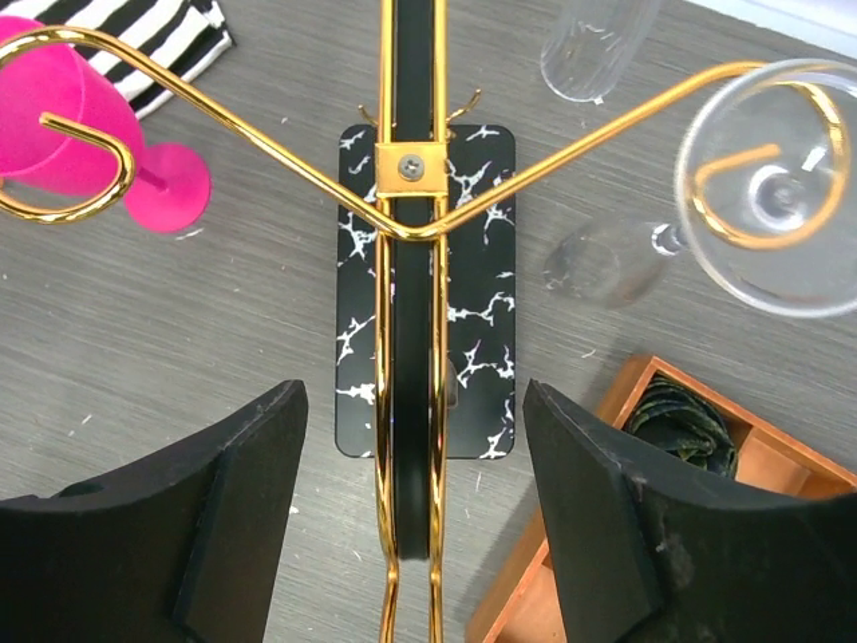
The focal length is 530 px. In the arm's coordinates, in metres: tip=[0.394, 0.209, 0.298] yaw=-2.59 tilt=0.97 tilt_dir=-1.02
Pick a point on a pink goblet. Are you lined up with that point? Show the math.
Pink goblet: at (51, 79)
Spot straight below the gripper: (413, 390)
Gap right in the image ≈ -0.211 m
Gap up in the image ≈ 0.174 m
Image right, in the arm's axes = (cos(yaw), sin(yaw)) = (cos(-2.59), sin(-2.59)) = (-0.852, -0.524)
Image up, in the arm's axes = (-sin(yaw), cos(yaw)) = (0.524, -0.852)
Move = gap right · image right + gap up · image up = -0.211 · (-0.852, -0.524) + 0.174 · (0.524, -0.852) = (0.271, -0.038) m
Goal = tip + move = (0.394, 0.209) + (0.271, -0.038) = (0.665, 0.171) m
Length of the move = √(0.271² + (-0.038)²) = 0.274 m
Lined up (within 0.02 m)? 0.274 ≥ 0.02, so no
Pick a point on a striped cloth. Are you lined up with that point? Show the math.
Striped cloth: at (182, 34)
Spot straight below the gripper: (413, 390)
Gap right in the image ≈ -0.191 m
Gap up in the image ≈ 0.279 m
Image right, in the arm's axes = (cos(yaw), sin(yaw)) = (cos(-2.59), sin(-2.59)) = (-0.852, -0.524)
Image up, in the arm's axes = (-sin(yaw), cos(yaw)) = (0.524, -0.852)
Move = gap right · image right + gap up · image up = -0.191 · (-0.852, -0.524) + 0.279 · (0.524, -0.852) = (0.309, -0.138) m
Goal = tip + move = (0.394, 0.209) + (0.309, -0.138) = (0.703, 0.071) m
Length of the move = √(0.309² + (-0.138)²) = 0.338 m
Lined up (within 0.02 m)? 0.338 ≥ 0.02, so no
